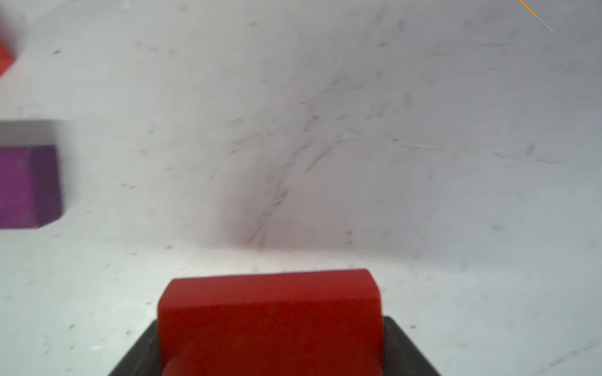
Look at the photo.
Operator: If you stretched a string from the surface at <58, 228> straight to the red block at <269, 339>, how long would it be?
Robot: 0.103 m
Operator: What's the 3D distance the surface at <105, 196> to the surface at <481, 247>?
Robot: 0.157 m
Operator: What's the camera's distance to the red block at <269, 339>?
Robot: 0.087 m
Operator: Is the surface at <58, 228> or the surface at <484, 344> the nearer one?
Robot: The surface at <58, 228>
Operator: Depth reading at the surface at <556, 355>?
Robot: 0.149 m
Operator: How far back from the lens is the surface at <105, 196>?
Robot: 0.122 m
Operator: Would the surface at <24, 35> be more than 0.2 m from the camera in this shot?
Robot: No
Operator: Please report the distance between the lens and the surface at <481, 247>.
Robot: 0.138 m
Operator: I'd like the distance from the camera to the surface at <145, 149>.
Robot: 0.120 m
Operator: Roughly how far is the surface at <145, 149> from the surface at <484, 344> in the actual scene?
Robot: 0.162 m
